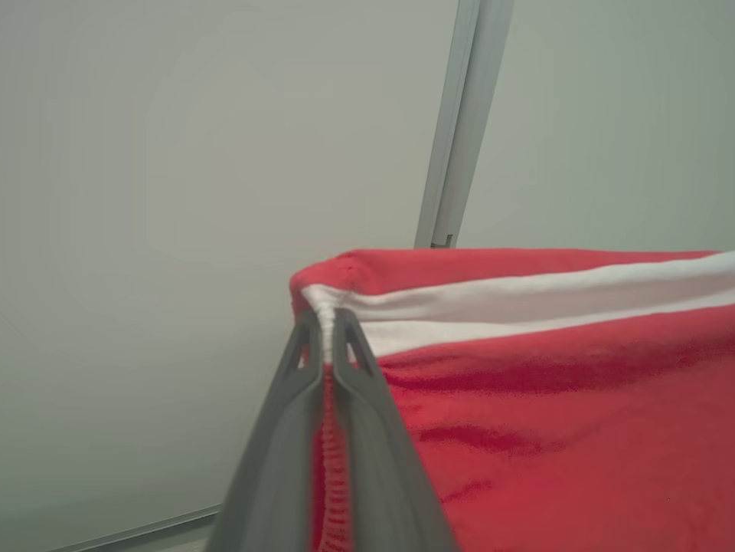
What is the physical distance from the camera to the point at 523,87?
1.618ft

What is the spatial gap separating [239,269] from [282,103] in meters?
0.182

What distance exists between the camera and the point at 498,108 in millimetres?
490

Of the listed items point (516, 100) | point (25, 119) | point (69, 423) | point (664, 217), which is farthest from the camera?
point (664, 217)

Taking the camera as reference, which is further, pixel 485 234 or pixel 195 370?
pixel 485 234

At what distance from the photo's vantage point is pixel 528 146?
538mm

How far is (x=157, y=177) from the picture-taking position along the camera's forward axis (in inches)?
13.59

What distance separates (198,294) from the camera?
41.0 centimetres

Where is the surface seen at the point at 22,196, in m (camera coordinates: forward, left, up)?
(0.300, 0.302, 0.071)

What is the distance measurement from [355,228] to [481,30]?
25.8 centimetres

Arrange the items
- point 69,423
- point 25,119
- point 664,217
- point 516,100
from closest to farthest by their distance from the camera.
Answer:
point 25,119 < point 69,423 < point 516,100 < point 664,217

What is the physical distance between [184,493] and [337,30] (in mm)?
612

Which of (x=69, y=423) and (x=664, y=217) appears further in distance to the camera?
(x=664, y=217)

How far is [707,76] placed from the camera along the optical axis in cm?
55.4

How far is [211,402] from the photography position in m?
0.477

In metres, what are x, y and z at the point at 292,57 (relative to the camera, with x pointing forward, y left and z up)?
(0.359, 0.071, 0.209)

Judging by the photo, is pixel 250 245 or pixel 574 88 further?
pixel 574 88

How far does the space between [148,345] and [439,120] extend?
433 millimetres

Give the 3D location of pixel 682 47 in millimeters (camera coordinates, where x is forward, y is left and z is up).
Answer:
(531, -426, 310)

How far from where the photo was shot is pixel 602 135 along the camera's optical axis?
0.544 m

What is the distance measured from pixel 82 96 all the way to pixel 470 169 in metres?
0.439

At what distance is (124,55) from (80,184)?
11.7 cm

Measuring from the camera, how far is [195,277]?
15.77 inches
